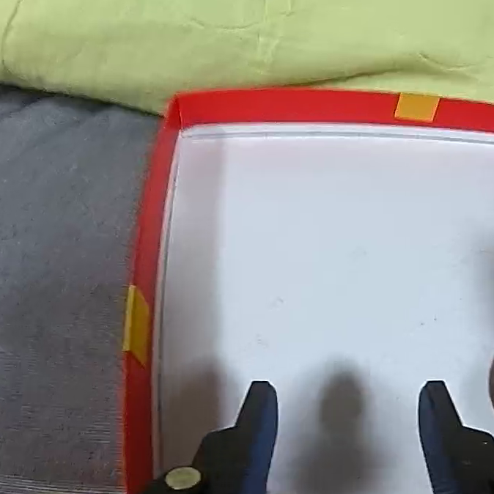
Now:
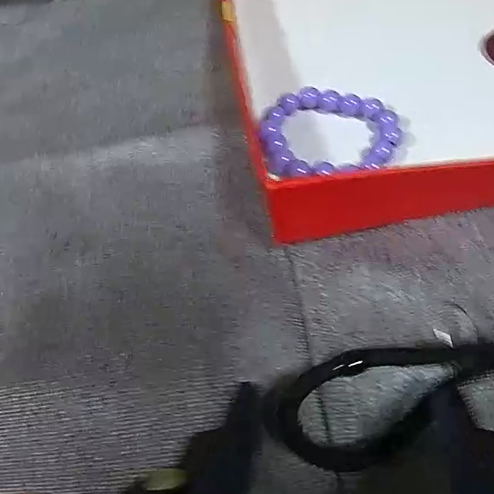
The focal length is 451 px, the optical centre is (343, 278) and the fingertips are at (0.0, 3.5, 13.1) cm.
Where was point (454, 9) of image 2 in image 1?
[468, 240]
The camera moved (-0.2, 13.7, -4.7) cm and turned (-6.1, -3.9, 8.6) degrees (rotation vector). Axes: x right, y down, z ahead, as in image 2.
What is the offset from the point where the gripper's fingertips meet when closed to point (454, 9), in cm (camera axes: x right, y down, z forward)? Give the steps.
In image 1: (468, 240)
Lens distortion: too large to triangulate
Depth ≈ 24.1 cm
Right of the camera ≈ 6.9 cm
Down from the camera ≈ -16.9 cm
Offset = (right, down, depth) - fingertips = (6.9, -16.9, 24.1) - (0.0, 3.5, 13.1) = (6.9, -20.4, 11.0) cm
Would the fingertips close on that exact spot? no
